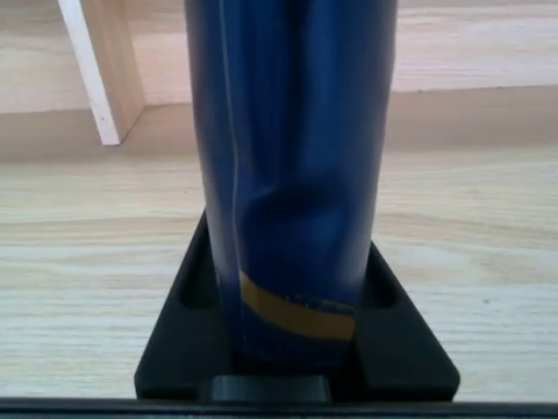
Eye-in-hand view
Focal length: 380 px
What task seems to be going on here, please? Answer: Gripping or handling a blue packet
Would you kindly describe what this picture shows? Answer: A shiny dark blue packet-like object with a gold band near its lower end is seen up close in front of a black gripper-like part, with a pale wood-grain surface behind it.
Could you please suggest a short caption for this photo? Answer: Blue packet above a wooden surface
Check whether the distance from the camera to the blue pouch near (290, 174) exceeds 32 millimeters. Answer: Yep
